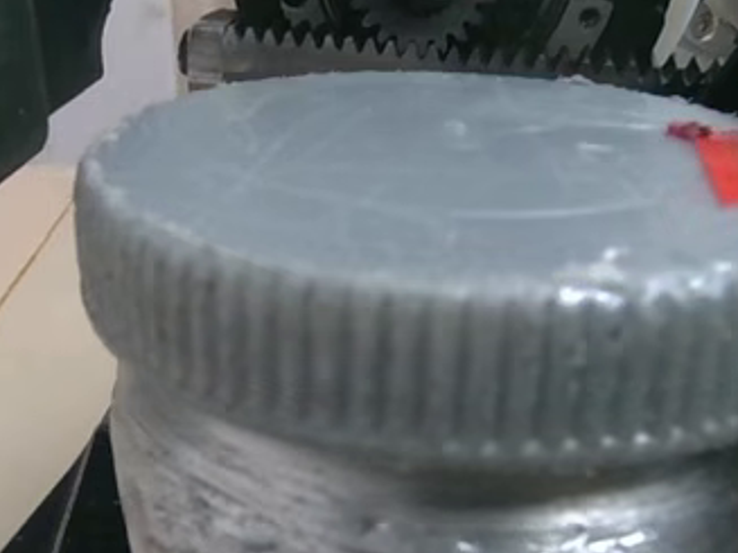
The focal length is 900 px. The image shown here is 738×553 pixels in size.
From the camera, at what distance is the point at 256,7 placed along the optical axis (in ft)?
0.34

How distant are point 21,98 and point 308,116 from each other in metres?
0.03

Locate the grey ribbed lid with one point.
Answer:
(468, 251)

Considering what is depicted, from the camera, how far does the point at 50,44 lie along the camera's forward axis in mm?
85

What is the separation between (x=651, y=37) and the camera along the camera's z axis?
3.98 inches

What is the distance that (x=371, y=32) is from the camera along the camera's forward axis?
4.07 inches

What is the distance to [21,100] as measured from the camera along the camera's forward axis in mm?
78

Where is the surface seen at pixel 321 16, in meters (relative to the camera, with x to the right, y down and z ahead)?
(-0.006, -0.029, 0.104)

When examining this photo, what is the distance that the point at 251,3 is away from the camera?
10.5 centimetres

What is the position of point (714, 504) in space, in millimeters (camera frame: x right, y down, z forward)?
(21, 14, 55)

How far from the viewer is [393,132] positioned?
6.3 cm

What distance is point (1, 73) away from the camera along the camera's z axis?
2.92 inches
